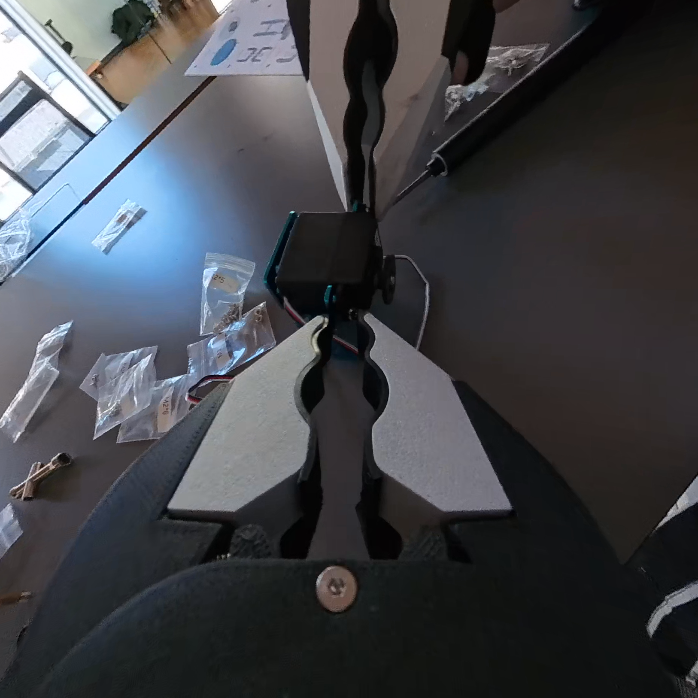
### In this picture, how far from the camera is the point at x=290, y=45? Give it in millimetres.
around 391 mm

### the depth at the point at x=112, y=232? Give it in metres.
around 0.365 m

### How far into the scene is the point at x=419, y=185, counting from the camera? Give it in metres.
around 0.226 m

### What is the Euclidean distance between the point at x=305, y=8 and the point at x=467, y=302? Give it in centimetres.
around 15.2 cm

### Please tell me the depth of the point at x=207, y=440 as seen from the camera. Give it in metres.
around 0.078 m

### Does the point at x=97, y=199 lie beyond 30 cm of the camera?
yes

